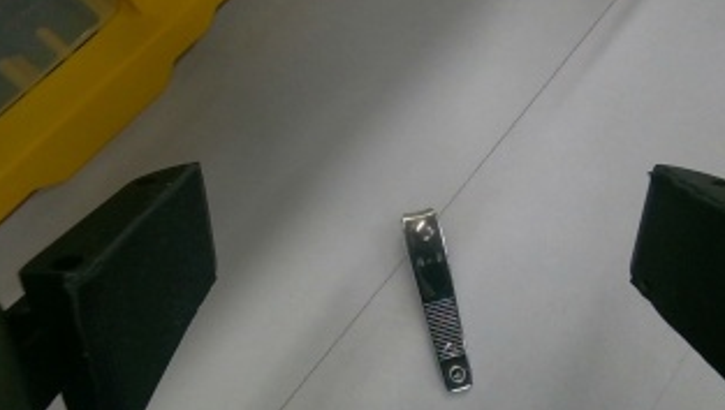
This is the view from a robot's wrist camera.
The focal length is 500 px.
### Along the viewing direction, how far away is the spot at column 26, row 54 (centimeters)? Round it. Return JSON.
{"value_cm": 17}

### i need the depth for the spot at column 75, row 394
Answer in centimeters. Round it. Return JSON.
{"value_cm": 7}

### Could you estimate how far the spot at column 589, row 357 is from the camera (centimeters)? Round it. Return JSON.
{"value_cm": 16}

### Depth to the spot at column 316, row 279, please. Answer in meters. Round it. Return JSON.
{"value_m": 0.17}

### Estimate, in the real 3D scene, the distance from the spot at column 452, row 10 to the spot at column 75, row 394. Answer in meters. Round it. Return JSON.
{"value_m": 0.18}

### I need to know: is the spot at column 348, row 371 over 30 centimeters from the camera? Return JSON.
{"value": false}

